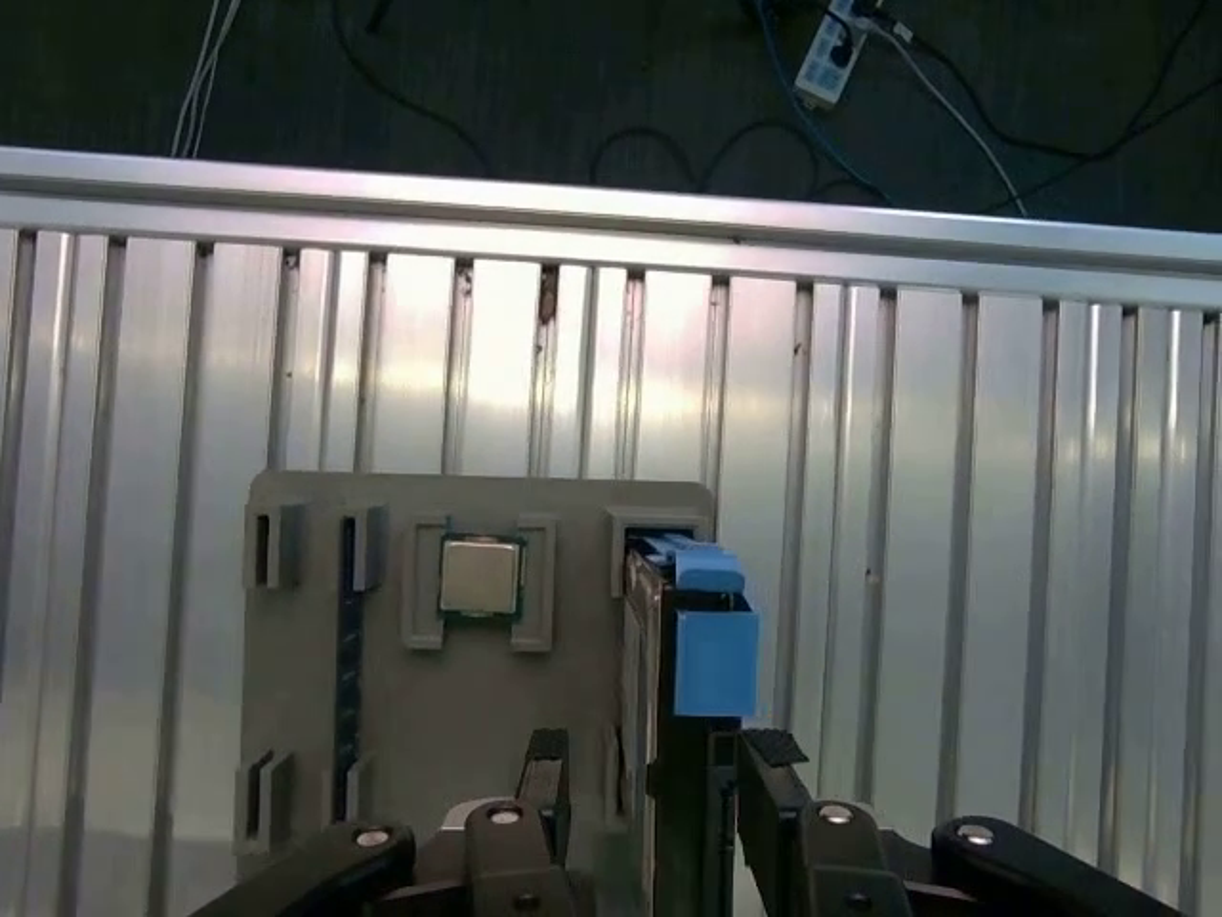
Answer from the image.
Between the small square processor chip at <478, 577> and the disk at <673, 631>, the object deeper in the scene is the small square processor chip.
To fit around the small square processor chip at <478, 577>, the fingers should spread 34 millimetres.
